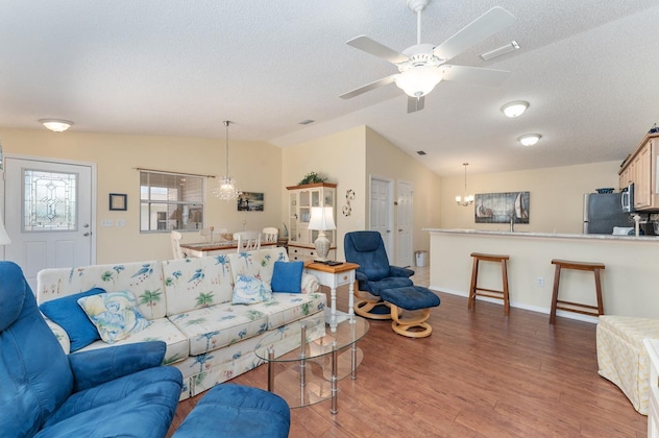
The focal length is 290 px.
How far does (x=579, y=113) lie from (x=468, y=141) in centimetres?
165

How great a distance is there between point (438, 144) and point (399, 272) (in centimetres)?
323

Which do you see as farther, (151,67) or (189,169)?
(189,169)

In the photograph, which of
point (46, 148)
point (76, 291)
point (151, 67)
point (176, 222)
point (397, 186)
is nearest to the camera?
point (76, 291)

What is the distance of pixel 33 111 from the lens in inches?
125

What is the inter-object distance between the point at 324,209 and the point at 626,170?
19.0 ft

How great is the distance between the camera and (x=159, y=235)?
4.95 meters

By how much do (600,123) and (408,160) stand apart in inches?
125

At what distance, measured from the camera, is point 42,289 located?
1946mm

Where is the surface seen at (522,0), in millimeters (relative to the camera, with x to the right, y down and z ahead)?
(1401, -1581, 2087)

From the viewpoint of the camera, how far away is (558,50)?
286cm

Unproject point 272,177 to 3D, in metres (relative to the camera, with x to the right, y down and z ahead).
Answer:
(-1.25, -0.90, 6.37)

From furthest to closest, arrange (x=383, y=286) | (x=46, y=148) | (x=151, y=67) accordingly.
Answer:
1. (x=46, y=148)
2. (x=383, y=286)
3. (x=151, y=67)

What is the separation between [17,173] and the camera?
380 cm

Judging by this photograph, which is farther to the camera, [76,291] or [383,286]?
[383,286]

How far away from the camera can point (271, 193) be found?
6.36 metres

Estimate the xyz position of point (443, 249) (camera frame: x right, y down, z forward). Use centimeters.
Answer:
(181, 49, 457)

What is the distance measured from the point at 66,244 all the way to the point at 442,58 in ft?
17.1

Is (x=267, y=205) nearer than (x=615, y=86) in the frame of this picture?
No

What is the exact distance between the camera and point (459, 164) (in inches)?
270

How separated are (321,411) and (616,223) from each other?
237 inches

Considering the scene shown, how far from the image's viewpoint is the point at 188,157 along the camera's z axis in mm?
5199

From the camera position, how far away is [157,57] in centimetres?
242
